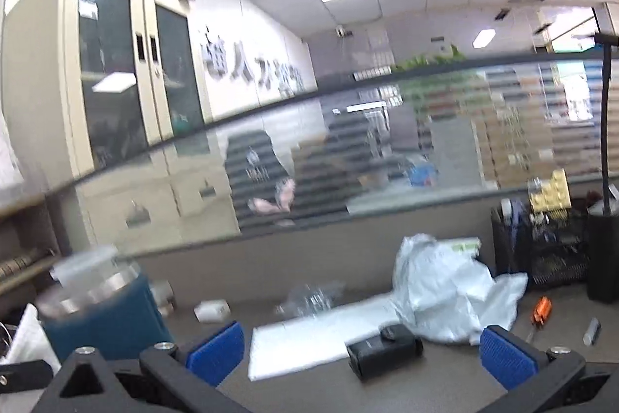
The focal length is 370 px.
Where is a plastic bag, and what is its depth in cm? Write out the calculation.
Position in the image: (447, 295)
Opposite edges: (393, 273), (513, 321)
Apparent size = sqrt((513 - 393)**2 + (321 - 273)**2) = 129 px
Actual size ~ 16.0 cm
Distance from the camera = focal length * actual size / apparent size = 370 * 16.0 / 129 = 45.9 cm
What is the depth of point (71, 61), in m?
0.663
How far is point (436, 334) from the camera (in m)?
0.414
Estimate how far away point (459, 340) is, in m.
0.394
